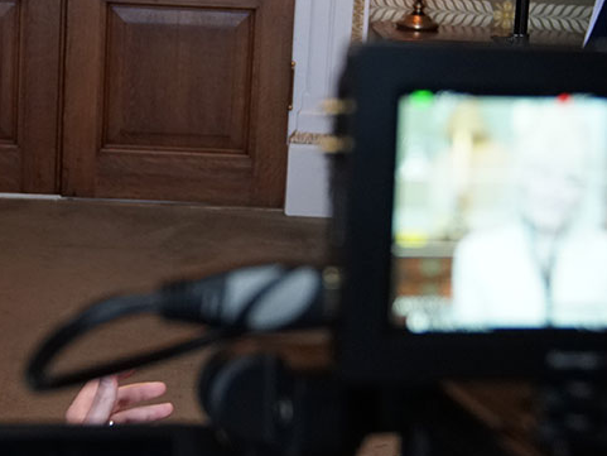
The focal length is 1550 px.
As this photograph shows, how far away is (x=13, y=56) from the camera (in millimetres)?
5277

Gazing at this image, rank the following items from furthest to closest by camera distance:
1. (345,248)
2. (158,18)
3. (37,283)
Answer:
(158,18) → (37,283) → (345,248)

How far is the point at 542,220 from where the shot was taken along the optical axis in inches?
25.9

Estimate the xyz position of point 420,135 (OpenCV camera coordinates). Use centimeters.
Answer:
(5, -4, 63)

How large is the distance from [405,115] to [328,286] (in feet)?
0.28

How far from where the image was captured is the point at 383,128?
0.62 meters

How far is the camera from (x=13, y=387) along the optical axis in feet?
11.9

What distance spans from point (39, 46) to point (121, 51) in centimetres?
28

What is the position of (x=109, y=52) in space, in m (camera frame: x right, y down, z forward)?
(-0.67, -0.61, 5.31)

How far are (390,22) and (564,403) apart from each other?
4.73 metres

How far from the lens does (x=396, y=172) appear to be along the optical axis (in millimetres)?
628

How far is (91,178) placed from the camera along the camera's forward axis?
5390 millimetres

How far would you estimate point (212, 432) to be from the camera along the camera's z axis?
2.46 ft

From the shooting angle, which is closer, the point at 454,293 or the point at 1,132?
the point at 454,293

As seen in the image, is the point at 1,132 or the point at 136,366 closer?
the point at 136,366

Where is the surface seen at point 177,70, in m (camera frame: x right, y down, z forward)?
(-0.44, -0.55, 5.34)

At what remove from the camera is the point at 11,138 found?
535 centimetres

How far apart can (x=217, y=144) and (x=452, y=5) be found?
3.06 ft

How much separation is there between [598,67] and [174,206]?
15.8 ft

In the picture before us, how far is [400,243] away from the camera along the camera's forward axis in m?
0.64

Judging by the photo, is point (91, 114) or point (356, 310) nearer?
point (356, 310)

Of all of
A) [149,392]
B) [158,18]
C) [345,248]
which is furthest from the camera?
[158,18]

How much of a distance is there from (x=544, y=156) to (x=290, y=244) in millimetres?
4360
